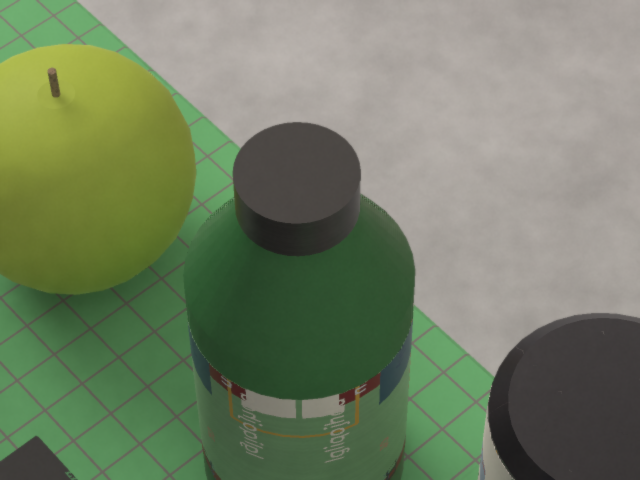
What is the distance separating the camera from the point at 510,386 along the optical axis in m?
0.404

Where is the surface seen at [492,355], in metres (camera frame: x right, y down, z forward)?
(0.120, 0.080, 1.301)

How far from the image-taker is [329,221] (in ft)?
1.414

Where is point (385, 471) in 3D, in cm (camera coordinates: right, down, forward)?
(1.8, 6.4, 51.6)

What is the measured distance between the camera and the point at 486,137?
1414 millimetres

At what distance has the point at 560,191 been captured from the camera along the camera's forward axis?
4.541 ft

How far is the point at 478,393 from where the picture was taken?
559mm

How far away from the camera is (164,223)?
0.548 metres

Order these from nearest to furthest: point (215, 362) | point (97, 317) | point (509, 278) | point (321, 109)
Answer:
point (215, 362), point (97, 317), point (509, 278), point (321, 109)

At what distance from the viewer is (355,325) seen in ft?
1.484

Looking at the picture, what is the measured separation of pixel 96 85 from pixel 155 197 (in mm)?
36

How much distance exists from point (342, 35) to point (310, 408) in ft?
3.373

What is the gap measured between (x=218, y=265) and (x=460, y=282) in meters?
0.891

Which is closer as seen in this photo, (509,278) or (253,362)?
(253,362)

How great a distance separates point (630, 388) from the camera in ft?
1.323

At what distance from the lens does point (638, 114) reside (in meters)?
1.427

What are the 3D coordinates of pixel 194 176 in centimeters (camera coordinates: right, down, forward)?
(-3.8, -1.9, 56.4)

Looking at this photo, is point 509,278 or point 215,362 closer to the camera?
point 215,362

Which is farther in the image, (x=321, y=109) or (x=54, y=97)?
(x=321, y=109)

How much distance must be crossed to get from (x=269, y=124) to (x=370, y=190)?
99 mm

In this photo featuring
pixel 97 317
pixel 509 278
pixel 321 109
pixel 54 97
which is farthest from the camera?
pixel 321 109

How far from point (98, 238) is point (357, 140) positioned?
2.906 feet

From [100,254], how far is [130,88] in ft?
0.161
